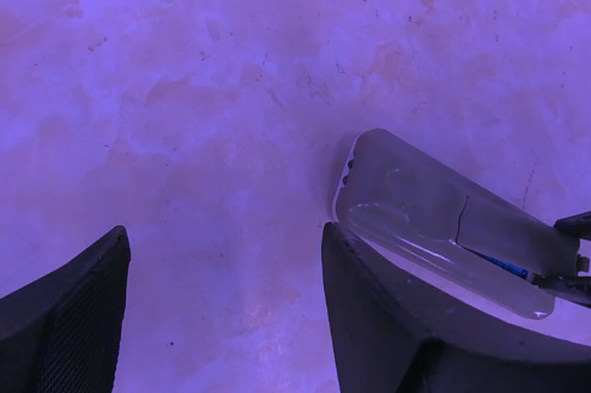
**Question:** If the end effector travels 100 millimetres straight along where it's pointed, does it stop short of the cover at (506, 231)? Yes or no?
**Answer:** No.

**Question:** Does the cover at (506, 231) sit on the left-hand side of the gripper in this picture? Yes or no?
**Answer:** No.

